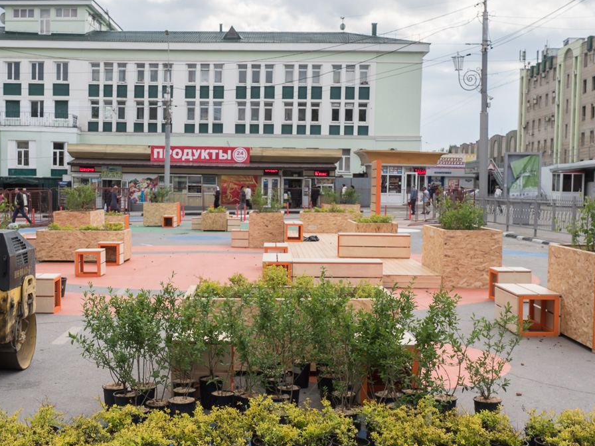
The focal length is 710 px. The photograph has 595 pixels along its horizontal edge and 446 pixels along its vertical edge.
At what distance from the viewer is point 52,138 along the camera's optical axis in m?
58.6

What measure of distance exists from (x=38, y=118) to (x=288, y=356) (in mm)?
58364

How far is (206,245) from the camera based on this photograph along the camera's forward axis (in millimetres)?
22763

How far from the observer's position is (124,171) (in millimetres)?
56225

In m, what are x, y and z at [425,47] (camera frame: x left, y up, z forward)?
(-10.78, 14.96, 62.55)

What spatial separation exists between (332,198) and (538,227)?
46.9 feet

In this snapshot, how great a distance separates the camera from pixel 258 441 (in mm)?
4574

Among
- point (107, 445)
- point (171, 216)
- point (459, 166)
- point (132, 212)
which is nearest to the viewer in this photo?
point (107, 445)

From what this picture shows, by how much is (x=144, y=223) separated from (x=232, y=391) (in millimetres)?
28440

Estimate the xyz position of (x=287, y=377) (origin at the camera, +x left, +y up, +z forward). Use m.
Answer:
(0.09, -1.32, 6.02)

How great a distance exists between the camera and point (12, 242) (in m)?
6.52

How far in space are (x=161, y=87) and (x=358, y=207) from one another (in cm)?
3616

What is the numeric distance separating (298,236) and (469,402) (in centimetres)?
1452

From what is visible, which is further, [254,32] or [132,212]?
[254,32]

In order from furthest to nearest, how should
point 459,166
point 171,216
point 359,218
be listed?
point 459,166 → point 171,216 → point 359,218

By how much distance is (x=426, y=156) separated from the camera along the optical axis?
23.9m

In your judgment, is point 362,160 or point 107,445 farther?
point 362,160

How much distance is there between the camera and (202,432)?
443cm

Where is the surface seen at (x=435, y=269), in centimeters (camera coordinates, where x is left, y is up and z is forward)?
(-265, -90, 1407)

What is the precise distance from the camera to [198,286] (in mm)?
6972

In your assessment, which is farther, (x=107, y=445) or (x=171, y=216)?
(x=171, y=216)

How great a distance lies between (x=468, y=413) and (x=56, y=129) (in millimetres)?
58348

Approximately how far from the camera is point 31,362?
744cm
